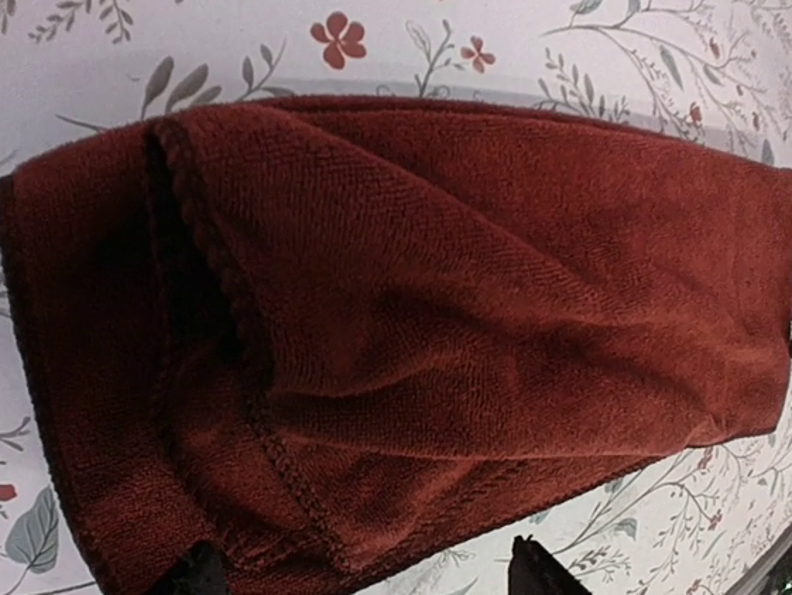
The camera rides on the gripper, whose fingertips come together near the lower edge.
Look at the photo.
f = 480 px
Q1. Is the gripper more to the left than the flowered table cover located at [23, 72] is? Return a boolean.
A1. false

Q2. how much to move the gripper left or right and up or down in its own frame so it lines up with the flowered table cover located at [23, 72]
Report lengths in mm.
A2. 89 mm left / 106 mm up

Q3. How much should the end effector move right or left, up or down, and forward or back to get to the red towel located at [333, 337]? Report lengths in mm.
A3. 7 mm left / 41 mm up / 27 mm forward

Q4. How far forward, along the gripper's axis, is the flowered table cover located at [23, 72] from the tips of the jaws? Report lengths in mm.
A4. 47 mm

